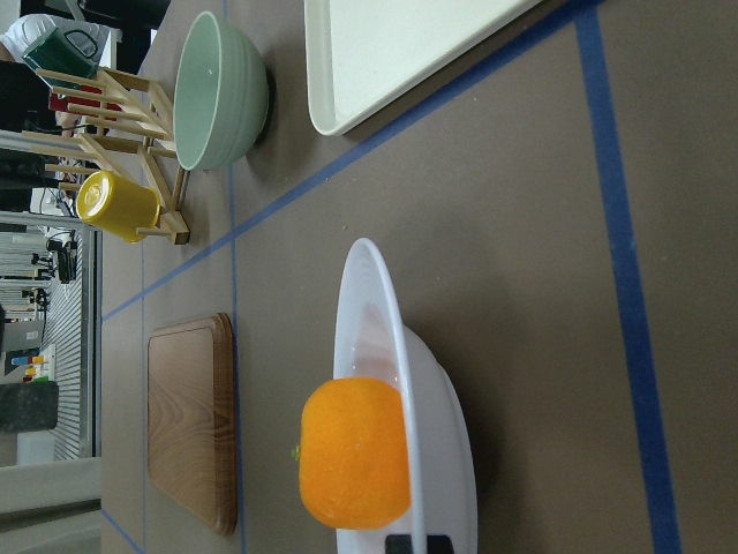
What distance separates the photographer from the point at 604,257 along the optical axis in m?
0.20

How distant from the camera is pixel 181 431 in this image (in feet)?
2.00

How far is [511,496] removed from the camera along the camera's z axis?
23.2 cm

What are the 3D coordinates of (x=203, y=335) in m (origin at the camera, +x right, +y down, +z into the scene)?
(-0.174, 0.063, 0.557)

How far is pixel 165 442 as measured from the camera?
26.15 inches

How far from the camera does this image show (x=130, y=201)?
64.2 cm

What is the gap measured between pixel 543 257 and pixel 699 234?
0.203 ft

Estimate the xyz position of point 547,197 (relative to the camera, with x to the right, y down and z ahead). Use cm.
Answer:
(7.6, -3.3, 22.7)

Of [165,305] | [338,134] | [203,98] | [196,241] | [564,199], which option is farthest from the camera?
[165,305]

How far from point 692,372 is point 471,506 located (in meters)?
0.09

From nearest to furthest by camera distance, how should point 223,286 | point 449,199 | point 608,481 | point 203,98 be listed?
point 608,481 < point 449,199 < point 203,98 < point 223,286

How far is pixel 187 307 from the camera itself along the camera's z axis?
25.74 inches

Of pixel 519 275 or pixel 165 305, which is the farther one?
pixel 165 305

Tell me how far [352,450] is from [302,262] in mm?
200

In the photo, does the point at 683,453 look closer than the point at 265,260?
Yes

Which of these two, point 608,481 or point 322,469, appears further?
point 322,469

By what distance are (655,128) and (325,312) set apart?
24.4 cm

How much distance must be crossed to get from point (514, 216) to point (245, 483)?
0.38m

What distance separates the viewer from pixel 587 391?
20.5 centimetres

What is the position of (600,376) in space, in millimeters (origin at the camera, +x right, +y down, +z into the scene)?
(88, 39, 202)

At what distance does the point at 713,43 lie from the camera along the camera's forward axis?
0.18 metres

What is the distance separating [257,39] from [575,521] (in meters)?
0.47

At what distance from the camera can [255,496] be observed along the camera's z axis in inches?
18.50
